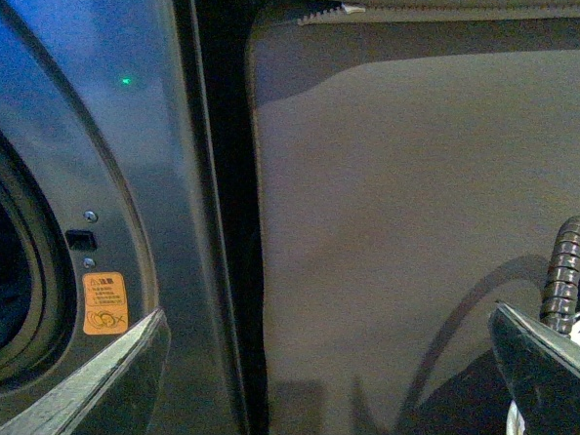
Is distance camera to point <344, 407> smaller than 20 in? True or false? true
Distance of point <231, 227> from the lens? 10.9 in
Can you tell how far point <383, 32> is from the camera? 8.1 in
Depth reading at point <400, 339>? 11.8 in
Estimate the distance that separates point <231, 227> and point <48, 138>. 5.0 in
Say how far point <169, 189> is from point <344, 407>. 9.7 in
Is point <138, 362> nearer to the camera than point <169, 189>, or the other way round? point <138, 362>
